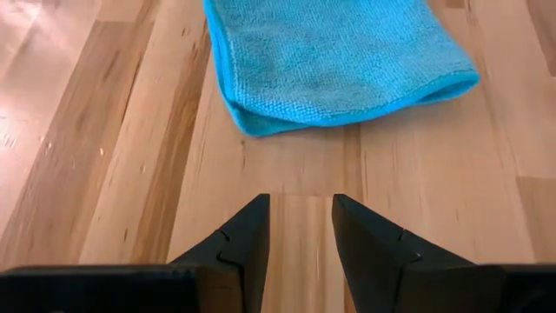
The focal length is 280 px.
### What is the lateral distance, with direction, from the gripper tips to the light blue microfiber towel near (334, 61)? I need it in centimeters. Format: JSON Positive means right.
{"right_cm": 2.3}

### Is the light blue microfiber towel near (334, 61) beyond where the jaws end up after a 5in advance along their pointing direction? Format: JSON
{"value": false}

